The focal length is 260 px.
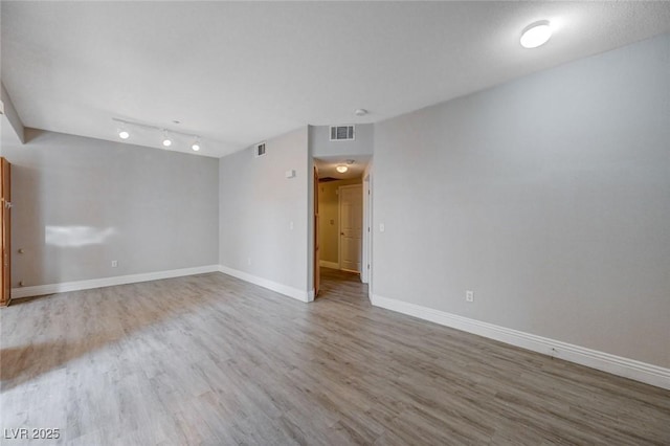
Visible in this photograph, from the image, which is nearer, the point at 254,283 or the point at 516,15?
the point at 516,15

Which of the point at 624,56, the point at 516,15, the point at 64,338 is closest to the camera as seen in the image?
the point at 516,15

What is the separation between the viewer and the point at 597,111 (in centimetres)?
233

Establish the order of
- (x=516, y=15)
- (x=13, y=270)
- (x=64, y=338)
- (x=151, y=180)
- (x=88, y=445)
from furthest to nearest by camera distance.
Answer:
(x=151, y=180)
(x=13, y=270)
(x=64, y=338)
(x=516, y=15)
(x=88, y=445)

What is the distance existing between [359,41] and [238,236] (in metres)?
4.77

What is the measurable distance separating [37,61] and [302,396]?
385cm

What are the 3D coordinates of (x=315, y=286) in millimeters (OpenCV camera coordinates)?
(-332, 1085, 4395)

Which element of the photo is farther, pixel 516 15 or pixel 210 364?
pixel 210 364

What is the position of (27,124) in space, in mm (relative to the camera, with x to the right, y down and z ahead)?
(-4894, -1576, 4086)

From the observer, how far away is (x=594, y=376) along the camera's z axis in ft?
7.26

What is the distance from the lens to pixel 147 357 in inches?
98.4

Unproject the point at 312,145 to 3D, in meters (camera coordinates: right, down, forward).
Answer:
(-0.37, -1.27, 4.17)

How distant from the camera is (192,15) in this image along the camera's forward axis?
1868 millimetres

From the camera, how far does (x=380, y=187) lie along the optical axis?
388cm

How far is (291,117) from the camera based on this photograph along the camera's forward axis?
150 inches

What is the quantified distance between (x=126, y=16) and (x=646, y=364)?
16.1ft

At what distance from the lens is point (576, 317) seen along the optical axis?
2.41 m

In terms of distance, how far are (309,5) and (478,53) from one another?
1541 mm

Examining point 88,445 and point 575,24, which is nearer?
point 88,445

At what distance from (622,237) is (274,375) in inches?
127

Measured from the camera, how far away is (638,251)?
2.15 meters

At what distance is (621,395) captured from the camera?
77.7 inches

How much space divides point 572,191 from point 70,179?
7387mm
